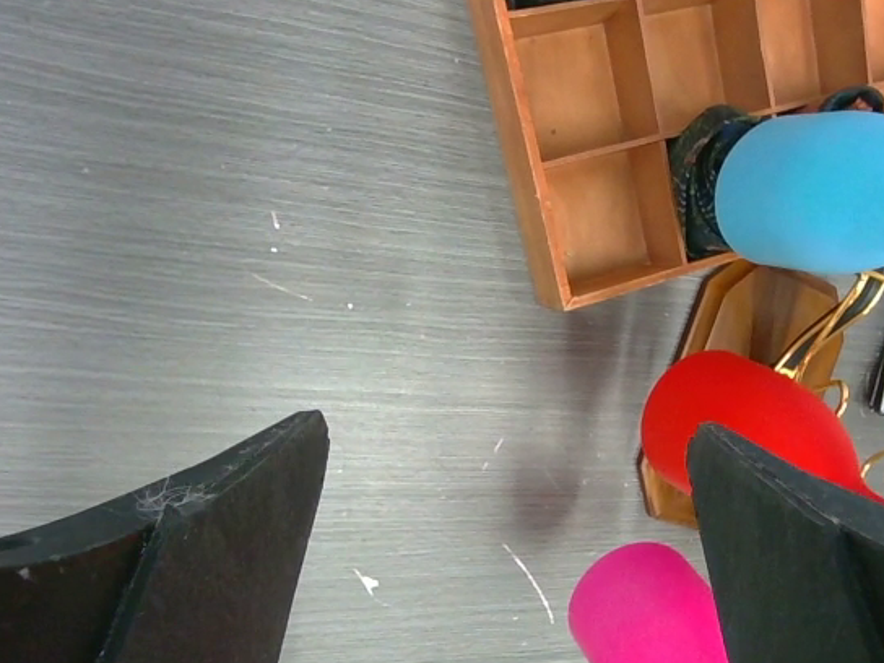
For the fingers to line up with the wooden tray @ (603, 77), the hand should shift 0.06 meters to the right.
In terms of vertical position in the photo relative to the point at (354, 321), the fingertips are further down.
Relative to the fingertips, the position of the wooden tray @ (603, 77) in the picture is higher.
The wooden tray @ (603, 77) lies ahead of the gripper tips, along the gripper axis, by 0.33 meters.
